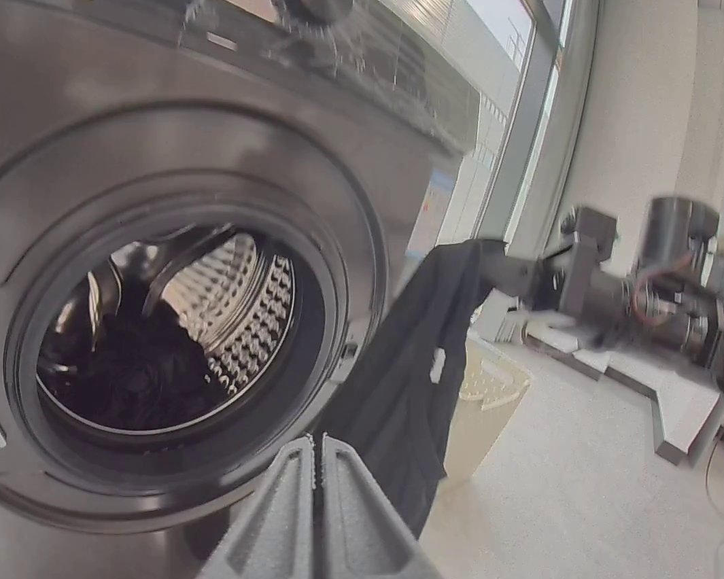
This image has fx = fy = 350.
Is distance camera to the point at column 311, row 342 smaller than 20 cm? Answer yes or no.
no

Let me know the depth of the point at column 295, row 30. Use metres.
0.204

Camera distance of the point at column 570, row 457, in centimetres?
121.5

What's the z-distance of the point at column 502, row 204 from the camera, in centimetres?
196.2

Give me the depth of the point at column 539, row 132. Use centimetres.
188.1

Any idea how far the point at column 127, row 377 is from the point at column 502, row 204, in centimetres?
202.6

